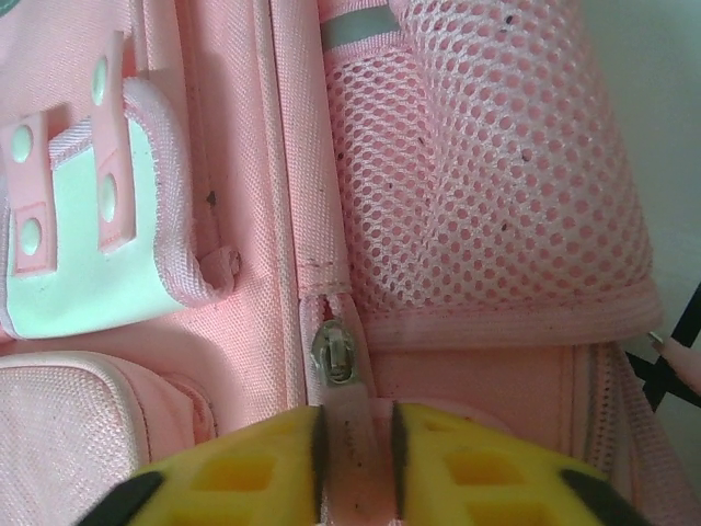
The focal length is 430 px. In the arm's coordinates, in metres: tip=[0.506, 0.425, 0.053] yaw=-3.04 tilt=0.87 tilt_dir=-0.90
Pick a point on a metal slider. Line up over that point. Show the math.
Metal slider: pixel (334, 355)
Where the gripper would land: (359, 427)
Offset right in the image ≈ 0.000 m
Offset up in the image ≈ 0.015 m
Image right, in the arm's axes = (cos(yaw), sin(yaw)) = (cos(-3.04), sin(-3.04)) = (-0.995, -0.101)
Image up, in the arm's axes = (-sin(yaw), cos(yaw)) = (0.101, -0.995)
Move = offset right * image right + offset up * image up = 0.000 * (-0.995, -0.101) + 0.015 * (0.101, -0.995) = (0.002, -0.015) m
Target = tip + move = (0.506, 0.425) + (0.002, -0.015) = (0.508, 0.410) m
Distance to move = sqrt(0.002^2 + (-0.015)^2) = 0.015 m
Lined up to begin with (within 0.02 m)? 0.015 < 0.02, so yes
